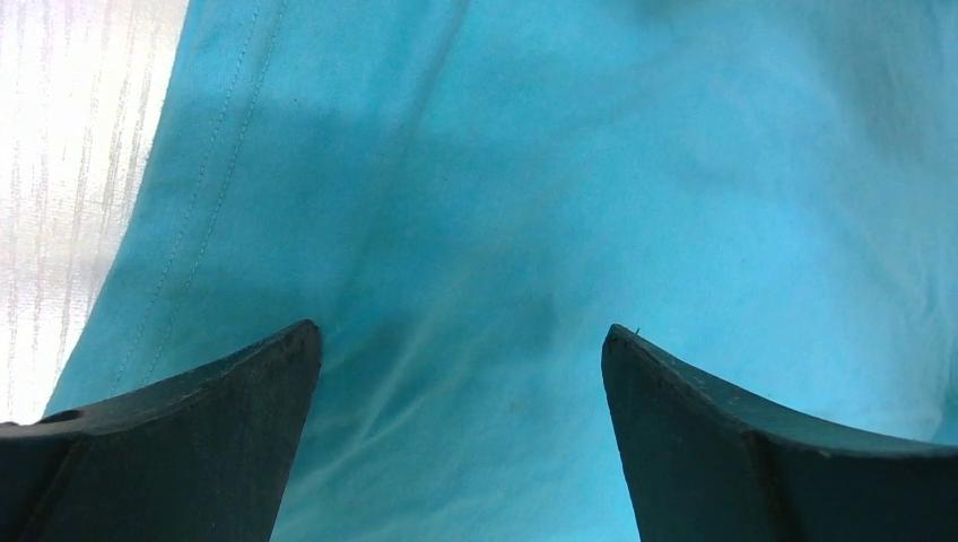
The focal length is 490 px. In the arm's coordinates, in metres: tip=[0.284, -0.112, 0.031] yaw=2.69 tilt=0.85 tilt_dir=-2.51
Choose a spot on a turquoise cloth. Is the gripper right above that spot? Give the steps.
Turquoise cloth: pixel (470, 180)
Spot straight below the gripper: (430, 315)
Offset right in the picture ~ 0.014 m
Offset up in the picture ~ 0.047 m
Picture right, in the arm's axes = (cos(yaw), sin(yaw)) = (cos(2.69), sin(2.69)) = (-0.900, 0.436)
Picture up, in the arm's axes = (-sin(yaw), cos(yaw)) = (-0.436, -0.900)
Move = offset right * picture right + offset up * picture up = 0.014 * (-0.900, 0.436) + 0.047 * (-0.436, -0.900) = (-0.033, -0.036) m
New position = tip + move = (0.284, -0.112) + (-0.033, -0.036) = (0.251, -0.148) m
Distance to move = sqrt((-0.033)**2 + (-0.036)**2) = 0.049 m
Lined up (within 0.02 m)? 0.049 >= 0.02, so no
